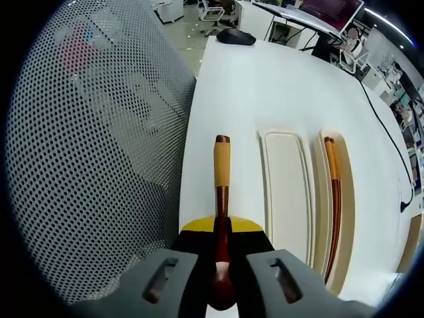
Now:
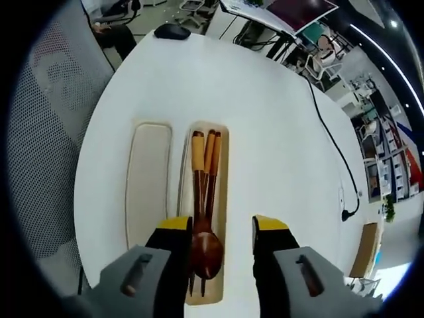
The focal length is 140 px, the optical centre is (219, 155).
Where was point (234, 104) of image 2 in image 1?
[328, 110]
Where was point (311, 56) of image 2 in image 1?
[342, 51]
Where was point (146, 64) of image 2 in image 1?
[235, 69]
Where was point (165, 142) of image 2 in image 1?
[296, 151]
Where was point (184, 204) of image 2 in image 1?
[322, 209]
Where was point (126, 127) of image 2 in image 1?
[251, 136]
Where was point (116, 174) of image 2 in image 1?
[253, 191]
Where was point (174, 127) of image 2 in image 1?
[298, 135]
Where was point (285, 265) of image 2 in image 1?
on the gripper
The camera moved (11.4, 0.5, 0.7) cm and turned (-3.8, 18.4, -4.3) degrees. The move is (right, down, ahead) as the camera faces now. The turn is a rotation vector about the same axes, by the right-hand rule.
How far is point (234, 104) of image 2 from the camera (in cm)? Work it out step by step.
Match in image 1: (328, 110)
Lens distortion: too large to triangulate
Depth ≈ 23.7 cm
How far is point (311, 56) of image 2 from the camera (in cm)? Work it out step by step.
Match in image 1: (342, 51)
Lens distortion: too large to triangulate
Depth ≈ 135.7 cm
